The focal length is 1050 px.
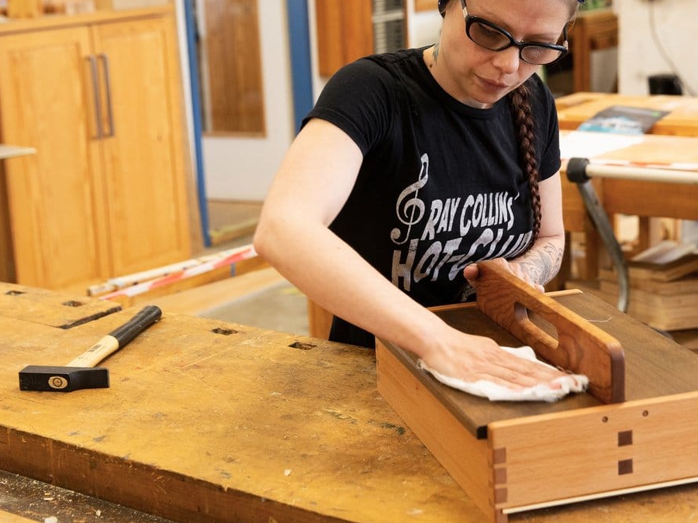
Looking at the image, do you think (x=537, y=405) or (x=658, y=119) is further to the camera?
(x=658, y=119)

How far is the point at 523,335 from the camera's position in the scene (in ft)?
4.52

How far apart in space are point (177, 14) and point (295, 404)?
4652 mm

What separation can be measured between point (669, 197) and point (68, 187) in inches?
112

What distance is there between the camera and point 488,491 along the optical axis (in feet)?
3.65

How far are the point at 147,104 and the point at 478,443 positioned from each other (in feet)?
14.2

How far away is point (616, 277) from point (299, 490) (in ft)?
8.40

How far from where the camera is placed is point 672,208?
3.19 meters

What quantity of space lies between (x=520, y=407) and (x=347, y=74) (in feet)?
2.01

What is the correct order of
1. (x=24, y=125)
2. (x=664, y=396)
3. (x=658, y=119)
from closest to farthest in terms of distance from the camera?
(x=664, y=396)
(x=658, y=119)
(x=24, y=125)

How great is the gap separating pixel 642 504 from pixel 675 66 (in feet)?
20.0

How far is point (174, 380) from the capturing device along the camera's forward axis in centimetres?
159

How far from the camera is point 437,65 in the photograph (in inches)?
63.7

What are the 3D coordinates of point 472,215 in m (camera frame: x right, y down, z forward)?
(0.20, -0.07, 1.65)

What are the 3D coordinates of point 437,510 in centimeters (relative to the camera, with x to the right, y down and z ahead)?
(10, 27, 115)

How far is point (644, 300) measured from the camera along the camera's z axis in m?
3.43

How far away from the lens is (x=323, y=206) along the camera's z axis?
4.44 ft

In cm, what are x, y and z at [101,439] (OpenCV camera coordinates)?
(-32, 23, 137)

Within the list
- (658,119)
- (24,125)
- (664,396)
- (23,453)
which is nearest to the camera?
(664,396)

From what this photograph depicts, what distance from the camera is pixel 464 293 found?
67.7 inches

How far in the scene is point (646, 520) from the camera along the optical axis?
111 centimetres

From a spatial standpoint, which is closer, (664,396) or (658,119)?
(664,396)

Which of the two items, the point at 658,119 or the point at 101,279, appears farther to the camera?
the point at 101,279
